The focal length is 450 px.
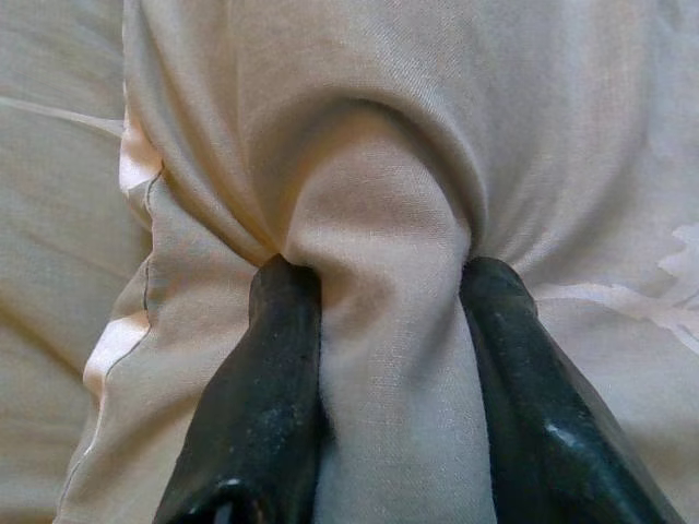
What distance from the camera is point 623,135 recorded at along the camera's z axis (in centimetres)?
10.3

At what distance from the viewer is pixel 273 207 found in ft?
0.279

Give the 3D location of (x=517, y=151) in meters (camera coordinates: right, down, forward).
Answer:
(0.034, -0.022, 0.089)

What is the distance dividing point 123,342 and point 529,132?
0.348 ft

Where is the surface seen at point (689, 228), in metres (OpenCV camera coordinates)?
(0.087, -0.008, 0.111)

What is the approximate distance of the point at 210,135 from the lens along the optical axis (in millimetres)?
91

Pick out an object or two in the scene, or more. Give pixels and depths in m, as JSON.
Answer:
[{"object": "cloth", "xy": [377, 328], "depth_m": 0.063}]

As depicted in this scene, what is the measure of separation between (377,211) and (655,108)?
95 millimetres

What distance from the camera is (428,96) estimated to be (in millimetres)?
64

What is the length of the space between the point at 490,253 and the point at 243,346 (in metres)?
0.055

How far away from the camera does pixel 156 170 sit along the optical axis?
0.350ft

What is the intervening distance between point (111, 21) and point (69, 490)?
0.129 m

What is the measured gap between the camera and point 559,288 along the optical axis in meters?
0.101

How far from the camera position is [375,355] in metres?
0.061

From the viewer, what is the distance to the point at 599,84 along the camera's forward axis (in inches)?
3.96

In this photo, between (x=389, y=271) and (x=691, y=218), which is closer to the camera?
(x=389, y=271)
